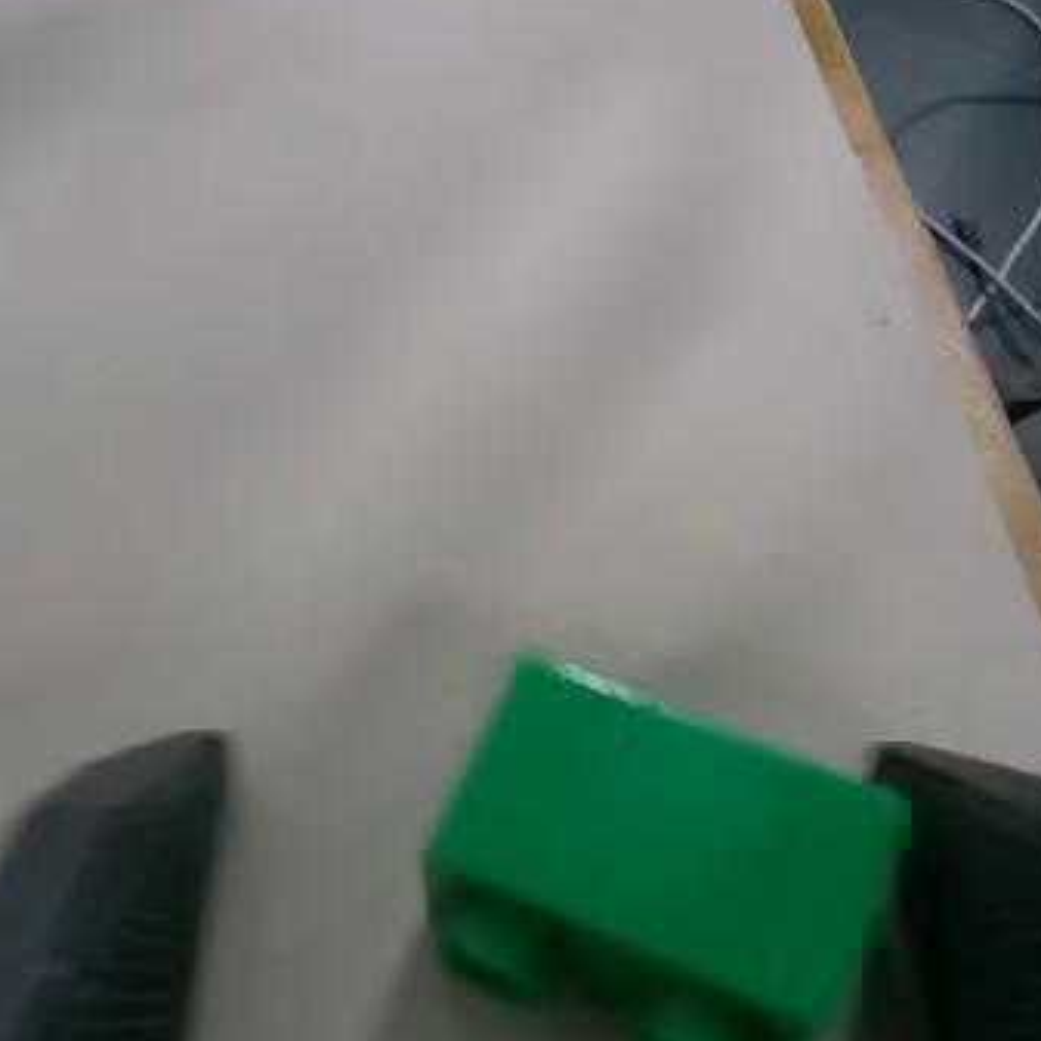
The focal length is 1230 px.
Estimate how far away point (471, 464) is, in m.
0.115
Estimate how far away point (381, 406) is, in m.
0.119
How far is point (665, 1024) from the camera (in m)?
0.085
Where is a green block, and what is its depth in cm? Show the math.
Position in the image: (640, 857)
Edge pixels: (455, 794), (856, 964)
Span in pixels = √((856 − 455)² + (964 − 794)²) = 436 px
Physical span ≈ 2.9 cm
Distance from the camera = focal length × physical span ÷ span in pixels = 1230 × 2.9 ÷ 436 = 8.2 cm
